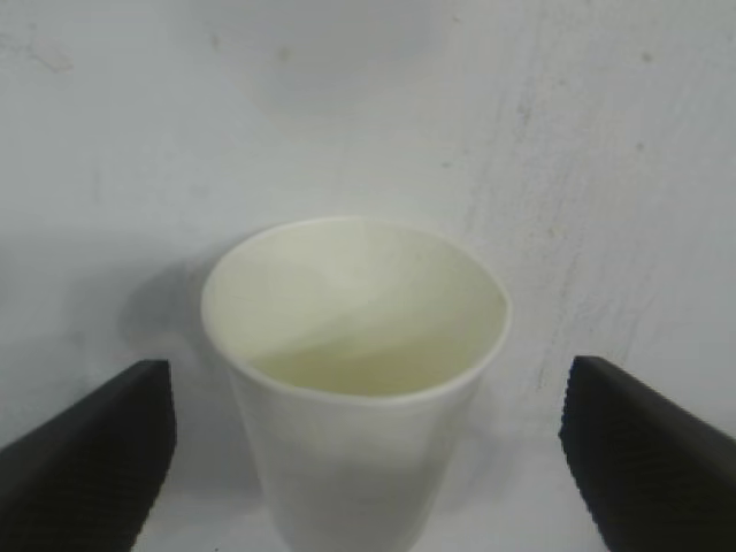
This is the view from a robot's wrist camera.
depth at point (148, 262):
176 mm
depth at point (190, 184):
166 mm
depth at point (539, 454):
260 mm
